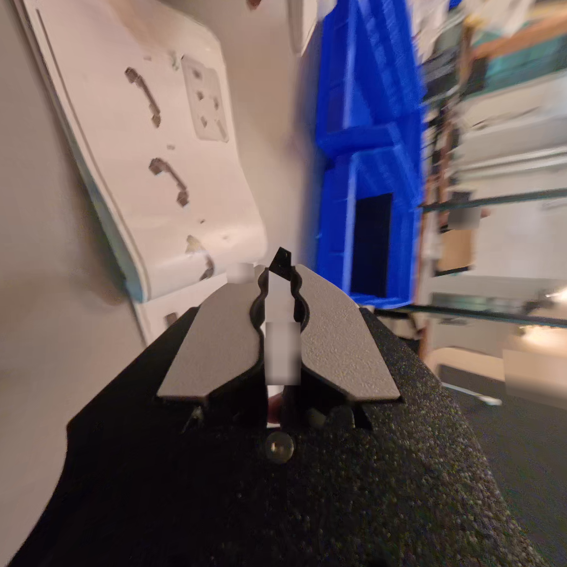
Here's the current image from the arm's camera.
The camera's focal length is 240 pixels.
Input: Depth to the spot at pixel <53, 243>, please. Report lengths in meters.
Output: The camera is 0.131 m from the spot at pixel <53, 243>.
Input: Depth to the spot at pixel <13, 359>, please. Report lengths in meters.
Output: The camera is 0.122 m from the spot at pixel <13, 359>.
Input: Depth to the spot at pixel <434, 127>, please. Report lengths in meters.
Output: The camera is 2.219 m from the spot at pixel <434, 127>.
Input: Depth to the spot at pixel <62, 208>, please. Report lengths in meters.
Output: The camera is 0.133 m from the spot at pixel <62, 208>.
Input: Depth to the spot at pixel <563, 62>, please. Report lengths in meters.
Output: The camera is 3.921 m from the spot at pixel <563, 62>.
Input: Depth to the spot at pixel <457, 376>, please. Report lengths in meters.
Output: The camera is 0.417 m from the spot at pixel <457, 376>.
